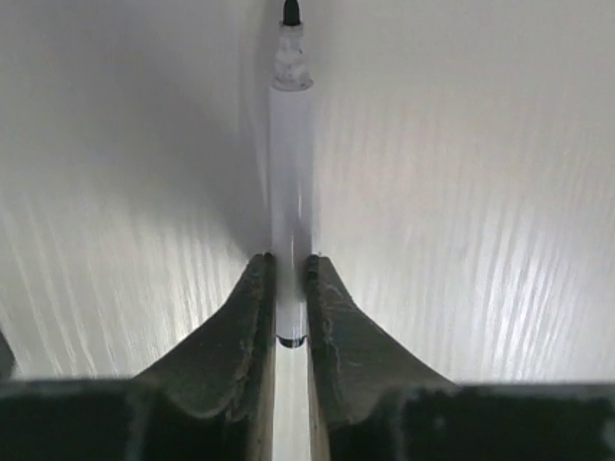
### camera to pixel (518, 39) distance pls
0.132 metres

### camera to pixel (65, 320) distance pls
0.150 metres

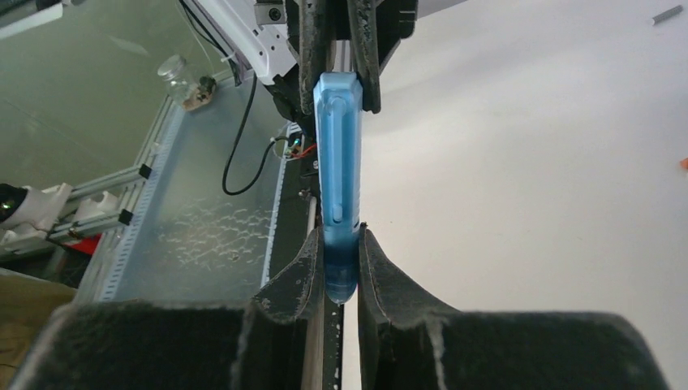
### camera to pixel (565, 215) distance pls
0.392 metres

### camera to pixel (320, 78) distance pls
0.107 metres

